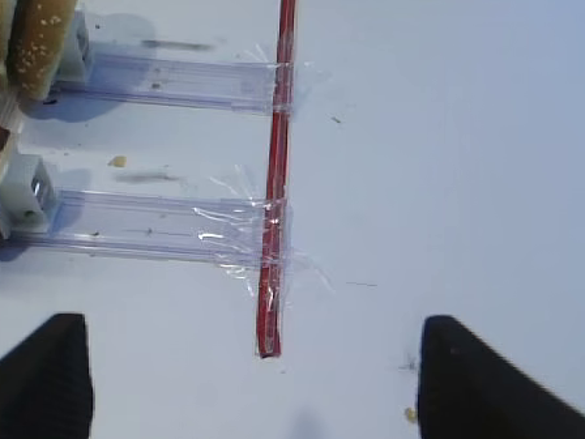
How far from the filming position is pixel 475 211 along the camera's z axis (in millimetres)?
360

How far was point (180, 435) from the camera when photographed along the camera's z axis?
280mm

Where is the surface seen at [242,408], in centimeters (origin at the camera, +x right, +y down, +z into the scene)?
(-2.3, 8.4, 28.9)

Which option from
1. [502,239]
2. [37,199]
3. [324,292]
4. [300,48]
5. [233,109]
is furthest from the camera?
[300,48]

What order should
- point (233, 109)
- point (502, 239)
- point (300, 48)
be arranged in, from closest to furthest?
point (502, 239), point (233, 109), point (300, 48)

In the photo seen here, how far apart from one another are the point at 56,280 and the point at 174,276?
0.190 feet

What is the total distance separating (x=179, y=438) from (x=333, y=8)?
307 millimetres

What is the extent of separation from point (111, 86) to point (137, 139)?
0.046 meters

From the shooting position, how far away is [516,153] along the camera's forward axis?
15.23 inches

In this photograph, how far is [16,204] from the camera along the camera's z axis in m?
0.299

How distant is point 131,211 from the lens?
1.115ft

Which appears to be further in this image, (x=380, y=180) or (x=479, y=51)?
(x=479, y=51)

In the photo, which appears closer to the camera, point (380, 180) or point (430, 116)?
point (380, 180)

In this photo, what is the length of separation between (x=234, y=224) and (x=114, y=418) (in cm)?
11.4

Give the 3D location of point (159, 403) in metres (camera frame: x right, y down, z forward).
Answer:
(-0.059, 0.081, 0.286)

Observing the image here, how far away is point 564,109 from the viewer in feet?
1.347

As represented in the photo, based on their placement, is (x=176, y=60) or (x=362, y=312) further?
(x=176, y=60)

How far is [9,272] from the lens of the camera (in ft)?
1.028

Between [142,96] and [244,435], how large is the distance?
0.694 ft

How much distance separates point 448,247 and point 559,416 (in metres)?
0.265

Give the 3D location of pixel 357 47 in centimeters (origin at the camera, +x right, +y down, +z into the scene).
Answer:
(4.3, -11.6, 42.8)

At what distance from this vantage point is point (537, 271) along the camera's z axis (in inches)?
13.47

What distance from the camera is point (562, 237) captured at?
1.167ft
